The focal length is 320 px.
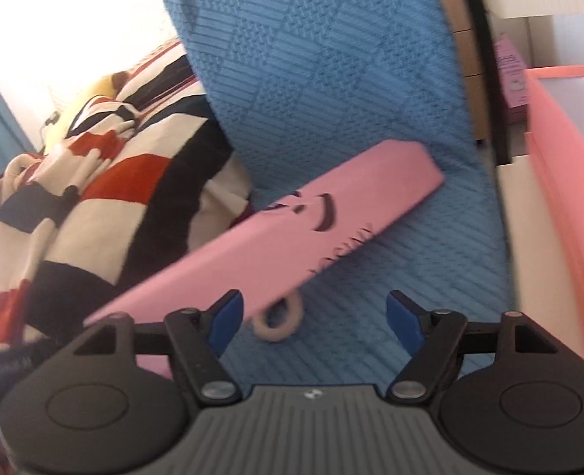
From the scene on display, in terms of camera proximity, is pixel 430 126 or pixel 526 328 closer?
pixel 526 328

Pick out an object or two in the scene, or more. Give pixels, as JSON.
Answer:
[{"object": "shopping bag", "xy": [274, 228]}]

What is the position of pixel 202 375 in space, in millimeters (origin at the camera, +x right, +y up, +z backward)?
(-20, -30, -64)

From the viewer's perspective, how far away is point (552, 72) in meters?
0.249

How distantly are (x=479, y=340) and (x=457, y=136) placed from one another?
0.397 m

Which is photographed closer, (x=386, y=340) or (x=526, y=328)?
(x=526, y=328)

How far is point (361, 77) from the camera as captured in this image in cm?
37.6

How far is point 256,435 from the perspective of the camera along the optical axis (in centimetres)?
4.7

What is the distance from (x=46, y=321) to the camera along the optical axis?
0.299 metres

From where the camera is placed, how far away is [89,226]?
1.247ft

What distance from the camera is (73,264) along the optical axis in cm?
33.8

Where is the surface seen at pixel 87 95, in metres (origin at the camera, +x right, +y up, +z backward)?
(-1.198, 0.798, -1.480)

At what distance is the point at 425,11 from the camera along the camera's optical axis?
0.304m

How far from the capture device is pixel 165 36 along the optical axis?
126.0 cm

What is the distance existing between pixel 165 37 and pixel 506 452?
1.705m

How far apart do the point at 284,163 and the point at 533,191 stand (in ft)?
1.205

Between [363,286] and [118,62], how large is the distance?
1.824 m

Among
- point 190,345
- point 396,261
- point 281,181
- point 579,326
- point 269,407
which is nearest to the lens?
point 269,407
